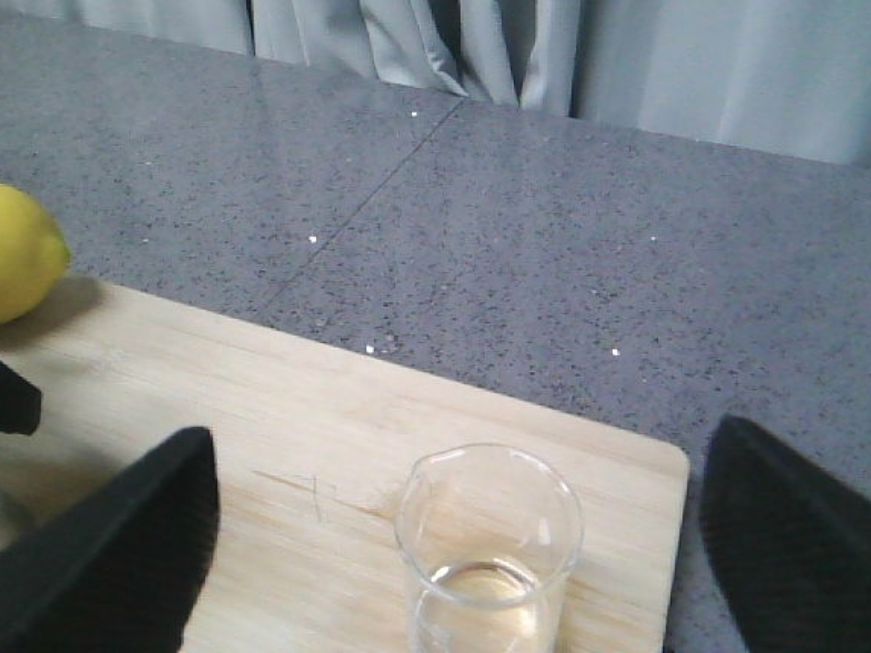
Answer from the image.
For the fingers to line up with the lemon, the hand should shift 183 millimetres left.
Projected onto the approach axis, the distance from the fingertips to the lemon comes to 200 millimetres.
